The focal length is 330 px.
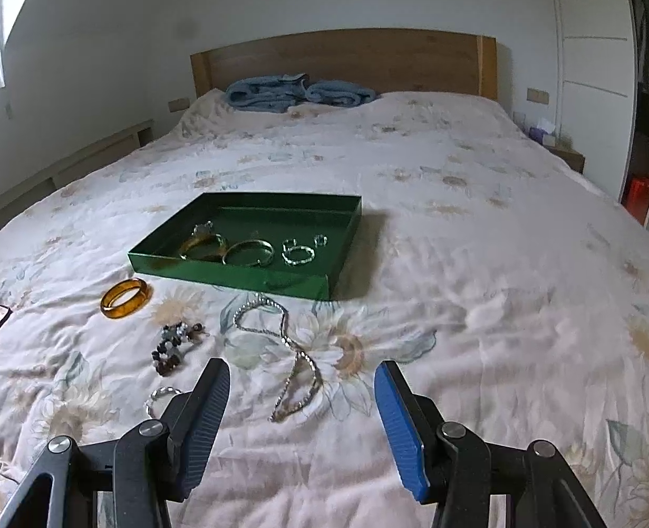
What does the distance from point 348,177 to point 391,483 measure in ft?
1.922

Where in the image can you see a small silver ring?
(160, 394)

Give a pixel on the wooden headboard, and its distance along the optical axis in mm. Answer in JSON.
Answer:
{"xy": [348, 58], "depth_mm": 1589}

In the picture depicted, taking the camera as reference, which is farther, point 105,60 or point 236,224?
point 105,60

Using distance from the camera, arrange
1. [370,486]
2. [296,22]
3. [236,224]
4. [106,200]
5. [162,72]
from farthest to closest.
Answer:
[162,72] → [296,22] → [106,200] → [236,224] → [370,486]

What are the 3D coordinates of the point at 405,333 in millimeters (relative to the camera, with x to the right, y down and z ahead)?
(77, 66, 299)

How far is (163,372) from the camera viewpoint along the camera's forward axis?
0.272 metres

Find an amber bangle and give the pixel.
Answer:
(125, 297)

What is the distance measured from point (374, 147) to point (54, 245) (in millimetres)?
865

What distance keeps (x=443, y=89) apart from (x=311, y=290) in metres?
1.755

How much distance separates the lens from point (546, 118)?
1.590 metres

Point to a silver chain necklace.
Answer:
(290,343)

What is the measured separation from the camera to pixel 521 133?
1.106m

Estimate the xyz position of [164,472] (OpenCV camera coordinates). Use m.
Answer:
(-0.037, 0.049, 0.059)

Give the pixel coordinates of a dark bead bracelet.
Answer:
[175, 343]

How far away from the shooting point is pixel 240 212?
0.561 metres

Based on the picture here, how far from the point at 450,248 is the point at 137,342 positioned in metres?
0.402

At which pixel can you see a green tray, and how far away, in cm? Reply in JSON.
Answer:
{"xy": [168, 264], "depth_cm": 39.3}

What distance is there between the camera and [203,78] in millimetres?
1746

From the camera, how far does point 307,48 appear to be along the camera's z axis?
1.592m

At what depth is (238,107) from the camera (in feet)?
4.918

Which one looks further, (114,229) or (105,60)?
(105,60)

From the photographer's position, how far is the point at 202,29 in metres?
1.608
